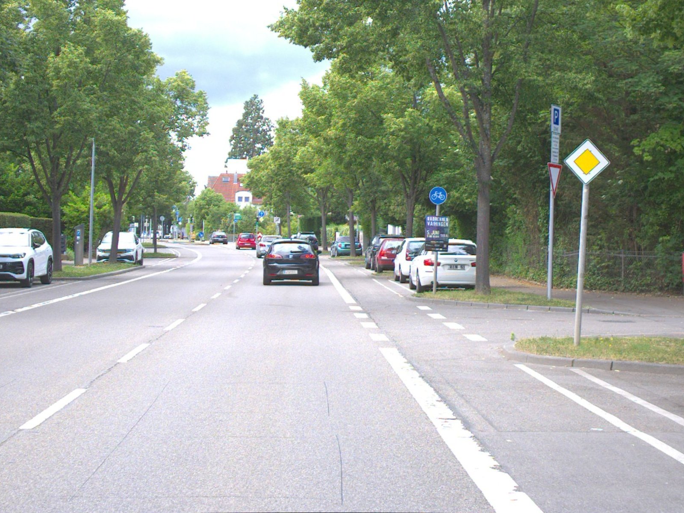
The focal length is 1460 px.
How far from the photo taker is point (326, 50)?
34424mm

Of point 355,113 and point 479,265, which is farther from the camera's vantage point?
point 355,113

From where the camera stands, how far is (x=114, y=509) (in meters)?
8.15

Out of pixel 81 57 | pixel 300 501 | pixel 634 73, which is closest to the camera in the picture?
pixel 300 501

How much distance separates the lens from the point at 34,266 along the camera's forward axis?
133 feet

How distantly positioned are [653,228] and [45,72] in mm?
19916

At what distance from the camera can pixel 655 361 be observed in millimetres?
16973

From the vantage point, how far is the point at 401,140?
52.3m

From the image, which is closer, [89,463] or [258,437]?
[89,463]

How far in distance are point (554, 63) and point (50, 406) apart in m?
22.1

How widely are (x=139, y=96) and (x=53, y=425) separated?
120ft

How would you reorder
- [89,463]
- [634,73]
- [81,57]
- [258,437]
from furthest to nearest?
[81,57]
[634,73]
[258,437]
[89,463]

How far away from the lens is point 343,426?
38.6 ft

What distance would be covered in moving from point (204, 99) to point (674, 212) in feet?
106

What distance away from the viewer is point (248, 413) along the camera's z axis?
12504 mm

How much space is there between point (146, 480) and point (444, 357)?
32.8ft

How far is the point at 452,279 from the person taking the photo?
126ft

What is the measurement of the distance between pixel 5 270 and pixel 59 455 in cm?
3106

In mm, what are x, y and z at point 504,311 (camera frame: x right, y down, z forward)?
(3285, 1105, 29745)

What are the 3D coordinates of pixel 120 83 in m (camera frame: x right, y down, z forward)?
(-7.43, -5.78, 49.09)

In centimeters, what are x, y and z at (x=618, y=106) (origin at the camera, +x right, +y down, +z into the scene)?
(617, -332, 3272)

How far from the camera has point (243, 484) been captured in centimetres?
895

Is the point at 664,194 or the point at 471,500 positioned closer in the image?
the point at 471,500
